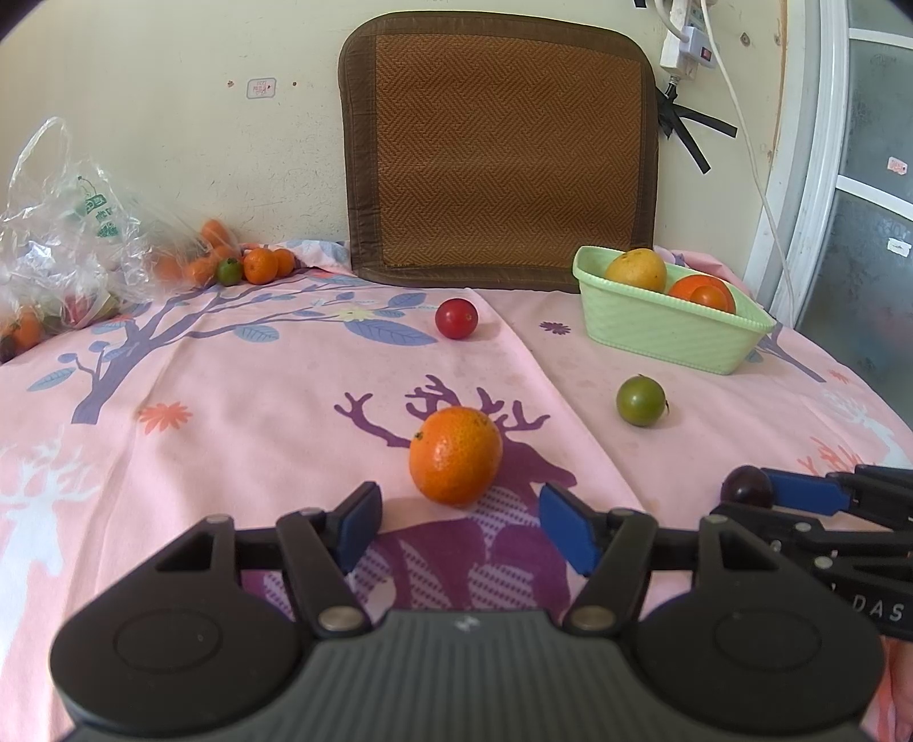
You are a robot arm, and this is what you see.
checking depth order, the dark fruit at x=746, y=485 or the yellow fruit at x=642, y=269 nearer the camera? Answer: The dark fruit
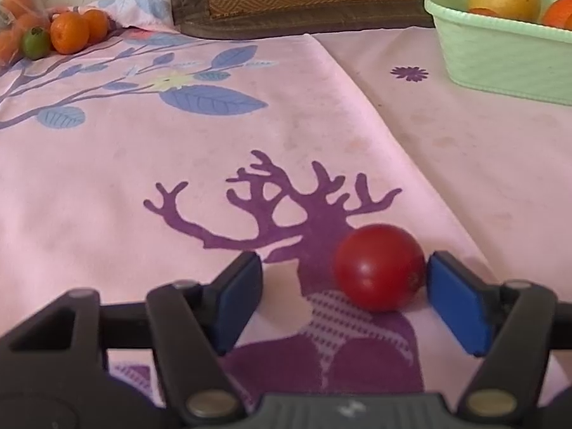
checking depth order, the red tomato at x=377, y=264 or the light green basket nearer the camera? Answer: The red tomato
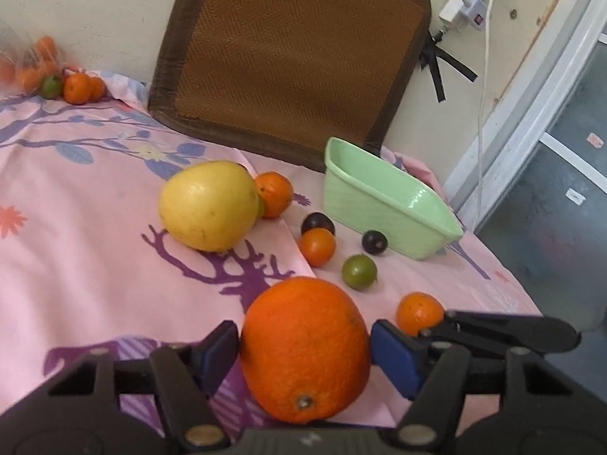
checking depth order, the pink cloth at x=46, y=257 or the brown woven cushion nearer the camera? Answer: The pink cloth
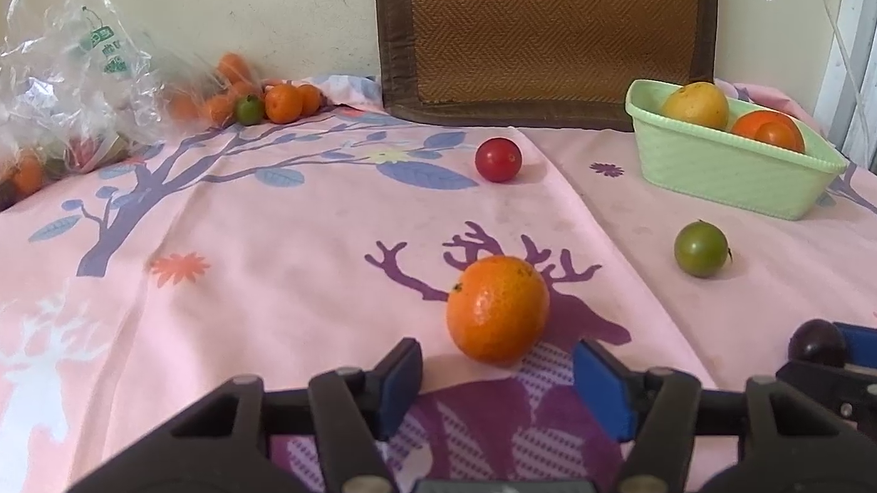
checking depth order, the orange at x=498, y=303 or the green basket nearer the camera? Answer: The orange
